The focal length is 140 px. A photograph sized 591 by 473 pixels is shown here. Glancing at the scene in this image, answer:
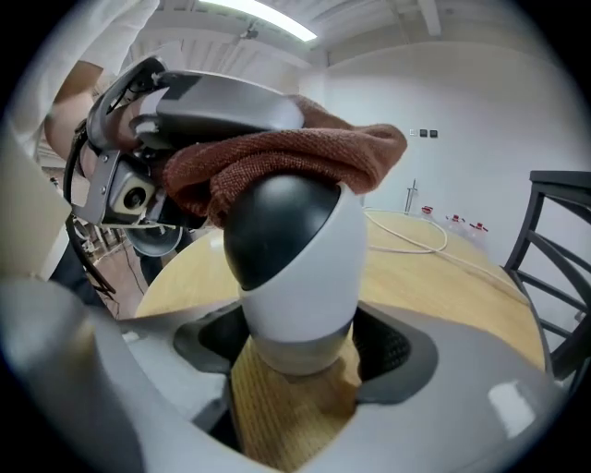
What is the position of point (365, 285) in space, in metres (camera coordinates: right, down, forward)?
(0.071, 0.056, 0.137)

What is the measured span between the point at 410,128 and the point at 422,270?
1.85 meters

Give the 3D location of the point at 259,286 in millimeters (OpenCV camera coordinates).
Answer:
(-20, 26, 64)

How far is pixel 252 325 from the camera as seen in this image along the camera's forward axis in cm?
7.9

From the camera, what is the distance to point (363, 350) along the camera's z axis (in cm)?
7.9

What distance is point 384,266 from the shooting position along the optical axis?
16.2 cm

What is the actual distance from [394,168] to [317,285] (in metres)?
1.90

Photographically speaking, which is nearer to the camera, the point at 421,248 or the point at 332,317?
the point at 332,317

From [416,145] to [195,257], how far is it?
1984 mm

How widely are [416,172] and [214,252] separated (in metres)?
1.90

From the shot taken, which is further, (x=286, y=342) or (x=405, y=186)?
(x=405, y=186)

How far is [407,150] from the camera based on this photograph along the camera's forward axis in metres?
1.18

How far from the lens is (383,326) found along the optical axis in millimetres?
63

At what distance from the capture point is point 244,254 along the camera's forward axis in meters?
0.06

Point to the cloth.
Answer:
(286, 163)

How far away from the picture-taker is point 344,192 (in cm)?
6.5

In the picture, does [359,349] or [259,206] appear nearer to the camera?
[259,206]

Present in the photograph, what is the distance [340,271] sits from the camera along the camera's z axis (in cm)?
6.3
